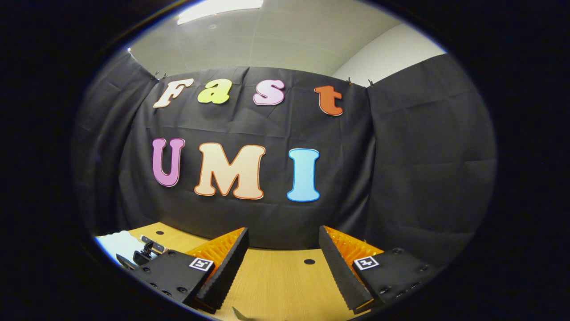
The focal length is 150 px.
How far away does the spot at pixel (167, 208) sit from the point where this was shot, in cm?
55.3
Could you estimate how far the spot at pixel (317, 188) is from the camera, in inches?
26.9
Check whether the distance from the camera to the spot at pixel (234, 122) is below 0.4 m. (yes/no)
No.
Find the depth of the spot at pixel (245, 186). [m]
0.630
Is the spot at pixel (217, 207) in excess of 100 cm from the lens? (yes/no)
No.
